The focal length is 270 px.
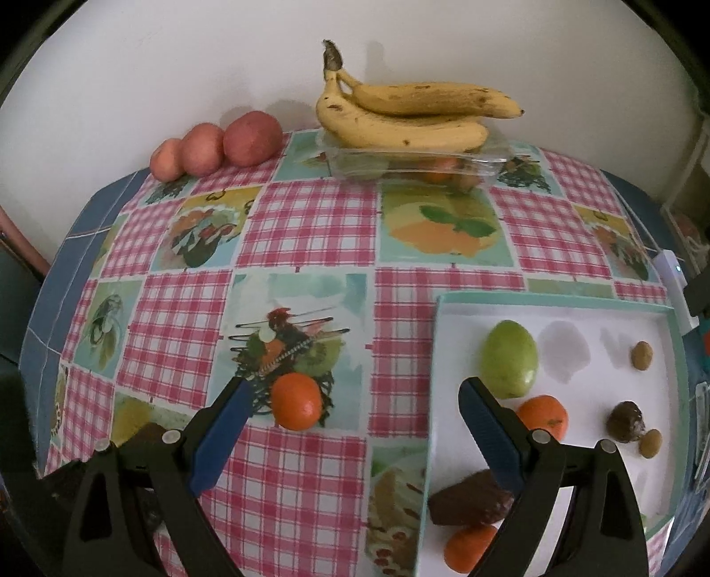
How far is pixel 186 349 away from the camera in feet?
0.637

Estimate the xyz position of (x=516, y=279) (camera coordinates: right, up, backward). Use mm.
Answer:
(129, 20, -189)

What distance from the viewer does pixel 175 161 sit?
293mm

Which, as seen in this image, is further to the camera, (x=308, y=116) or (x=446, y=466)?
(x=308, y=116)

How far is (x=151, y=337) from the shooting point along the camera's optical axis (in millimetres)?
202

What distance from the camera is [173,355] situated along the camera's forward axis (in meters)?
0.193

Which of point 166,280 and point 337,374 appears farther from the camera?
point 166,280

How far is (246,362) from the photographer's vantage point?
18.7 centimetres

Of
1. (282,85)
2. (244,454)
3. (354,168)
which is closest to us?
(244,454)

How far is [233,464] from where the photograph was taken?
0.502ft

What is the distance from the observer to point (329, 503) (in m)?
0.139

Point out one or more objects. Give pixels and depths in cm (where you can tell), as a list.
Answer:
- green fruit (510,358): 13.5 cm
- loose orange mandarin (296,401): 14.3 cm
- clear plastic box (412,166)
- avocado (470,504): 10.8 cm

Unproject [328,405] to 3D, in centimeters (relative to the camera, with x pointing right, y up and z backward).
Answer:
(-1.6, -6.5, -16.9)

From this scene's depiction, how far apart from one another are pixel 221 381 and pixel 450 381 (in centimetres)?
16.3

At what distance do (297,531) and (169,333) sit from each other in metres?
0.191

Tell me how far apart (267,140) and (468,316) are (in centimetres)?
29.2

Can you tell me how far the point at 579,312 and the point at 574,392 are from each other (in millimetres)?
63

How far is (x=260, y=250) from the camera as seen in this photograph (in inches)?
8.94
